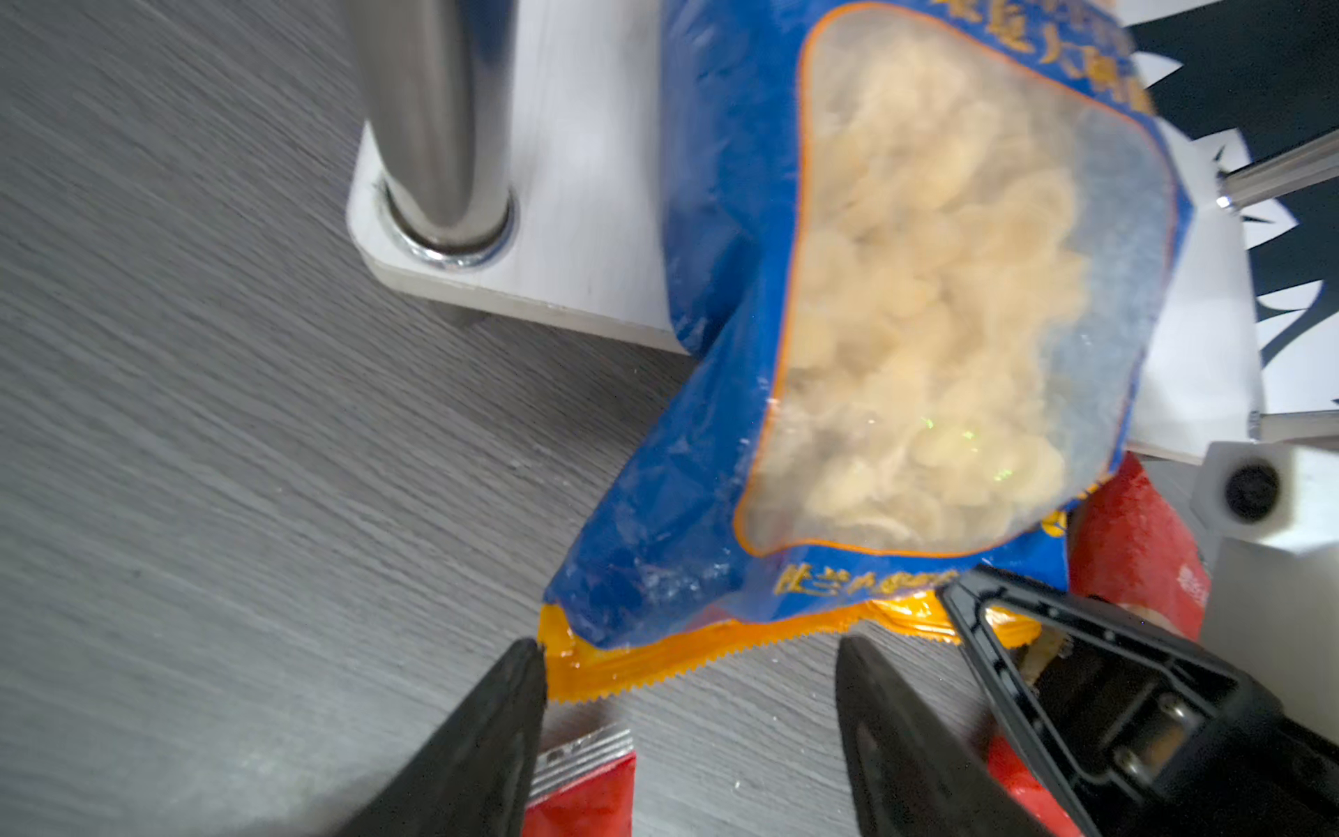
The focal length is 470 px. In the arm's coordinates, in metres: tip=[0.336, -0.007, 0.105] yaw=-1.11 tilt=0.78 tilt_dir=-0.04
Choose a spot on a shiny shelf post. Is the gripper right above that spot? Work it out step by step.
Shiny shelf post: pixel (434, 130)
Going straight down, the gripper lands at: (579, 592)
Gap right in the picture: about -0.053 m
Gap up in the picture: about 0.088 m
Picture right, in the arm's axes = (cos(yaw), sin(yaw)) = (cos(-1.11), sin(-1.11)) = (0.445, -0.896)
Picture up, in the arm's axes = (-sin(yaw), cos(yaw)) = (0.896, 0.445)
Move = gap right * picture right + gap up * picture up = -0.053 * (0.445, -0.896) + 0.088 * (0.896, 0.445) = (0.055, 0.087) m
New position = tip + move = (0.336, -0.007) + (0.055, 0.087) = (0.391, 0.080) m
Distance to move = sqrt(0.055^2 + 0.087^2) = 0.103 m
Lined up (within 0.02 m)? 0.103 >= 0.02, so no
